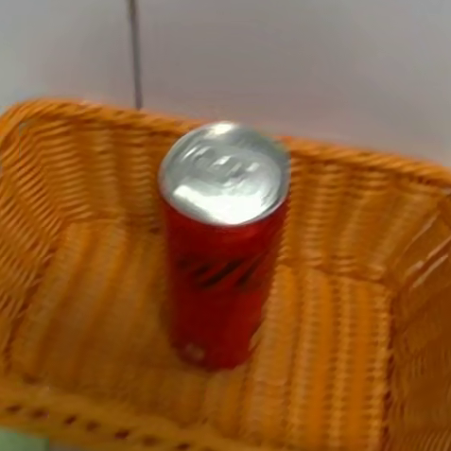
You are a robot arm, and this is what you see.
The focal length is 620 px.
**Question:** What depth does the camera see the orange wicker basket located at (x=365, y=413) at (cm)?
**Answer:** About 34.0 cm.

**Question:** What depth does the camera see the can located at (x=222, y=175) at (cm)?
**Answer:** About 25.6 cm.

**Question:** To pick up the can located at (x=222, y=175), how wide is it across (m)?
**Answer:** About 0.049 m.

